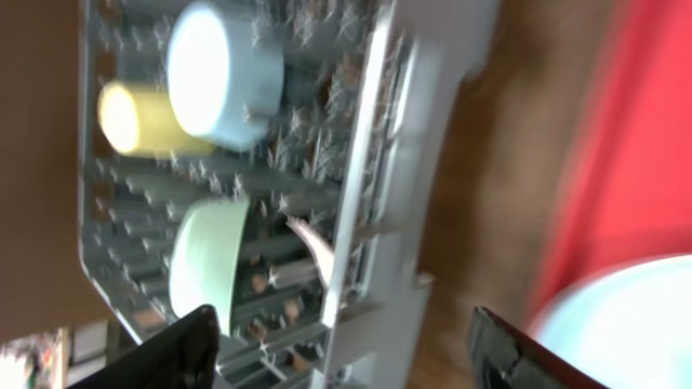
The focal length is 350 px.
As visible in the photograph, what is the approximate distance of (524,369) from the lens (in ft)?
0.217

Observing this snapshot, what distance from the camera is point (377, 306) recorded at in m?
0.223

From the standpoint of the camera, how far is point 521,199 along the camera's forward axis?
0.722ft

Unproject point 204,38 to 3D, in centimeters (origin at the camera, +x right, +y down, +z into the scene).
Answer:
(-10.7, -12.1, 27.1)

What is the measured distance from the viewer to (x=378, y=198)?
0.203m

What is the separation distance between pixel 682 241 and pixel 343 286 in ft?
0.562

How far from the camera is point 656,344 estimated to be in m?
0.178

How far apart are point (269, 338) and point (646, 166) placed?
0.254 metres

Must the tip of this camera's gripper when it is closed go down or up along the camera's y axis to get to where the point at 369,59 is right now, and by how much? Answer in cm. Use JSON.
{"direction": "up", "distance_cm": 9.8}

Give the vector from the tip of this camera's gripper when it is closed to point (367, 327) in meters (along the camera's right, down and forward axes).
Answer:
(0.015, 0.048, 0.122)

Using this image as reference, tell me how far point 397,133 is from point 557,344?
0.154 meters

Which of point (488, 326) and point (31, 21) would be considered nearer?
point (488, 326)

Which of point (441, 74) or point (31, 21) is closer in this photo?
point (441, 74)

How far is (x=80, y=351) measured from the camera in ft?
5.959

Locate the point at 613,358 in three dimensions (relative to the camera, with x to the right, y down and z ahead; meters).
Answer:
(0.148, 0.090, 0.190)

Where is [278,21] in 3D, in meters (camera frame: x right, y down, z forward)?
(-0.062, -0.166, 0.336)

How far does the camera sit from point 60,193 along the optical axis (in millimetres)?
568

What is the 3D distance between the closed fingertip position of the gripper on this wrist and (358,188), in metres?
0.089

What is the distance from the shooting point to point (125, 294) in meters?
0.457

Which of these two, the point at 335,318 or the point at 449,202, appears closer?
the point at 335,318

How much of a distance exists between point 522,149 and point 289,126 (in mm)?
195

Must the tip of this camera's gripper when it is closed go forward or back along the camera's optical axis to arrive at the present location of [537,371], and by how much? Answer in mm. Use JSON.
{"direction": "back", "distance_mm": 33}

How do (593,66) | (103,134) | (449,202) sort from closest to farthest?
1. (593,66)
2. (449,202)
3. (103,134)

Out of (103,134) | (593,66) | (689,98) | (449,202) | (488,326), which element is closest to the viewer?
(488,326)

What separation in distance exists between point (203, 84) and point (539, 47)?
237 mm

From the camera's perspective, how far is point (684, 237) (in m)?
0.172

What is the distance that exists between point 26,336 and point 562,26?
0.834 metres
